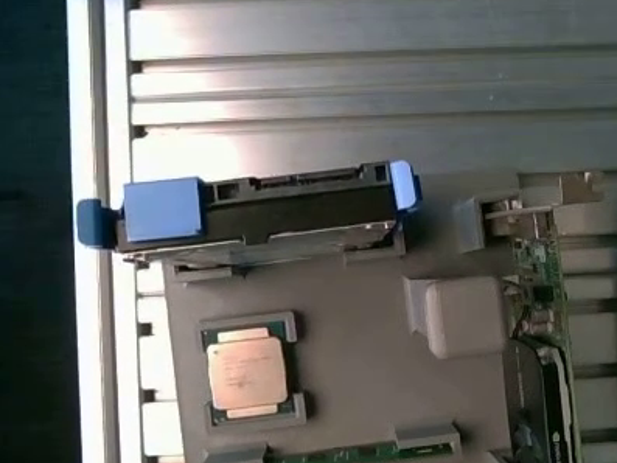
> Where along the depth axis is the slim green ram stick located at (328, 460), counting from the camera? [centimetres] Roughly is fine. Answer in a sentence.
The camera sees the slim green ram stick located at (328, 460) at a depth of 35 cm.
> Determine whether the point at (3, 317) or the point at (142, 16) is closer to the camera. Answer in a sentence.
In the comparison between the point at (3, 317) and the point at (142, 16), the closer to the camera is the point at (142, 16).
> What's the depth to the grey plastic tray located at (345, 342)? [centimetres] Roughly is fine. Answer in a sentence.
Along the camera's viewing axis, the grey plastic tray located at (345, 342) is 36 cm out.
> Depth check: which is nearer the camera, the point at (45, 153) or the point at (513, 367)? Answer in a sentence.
Out of the point at (45, 153) and the point at (513, 367), closest to the camera is the point at (513, 367).
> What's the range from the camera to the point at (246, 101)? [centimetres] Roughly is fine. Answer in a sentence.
The point at (246, 101) is at a depth of 38 cm.
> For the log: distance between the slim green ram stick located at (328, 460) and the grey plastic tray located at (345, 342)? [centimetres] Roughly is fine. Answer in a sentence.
As the crow flies, the slim green ram stick located at (328, 460) to the grey plastic tray located at (345, 342) is 7 cm.
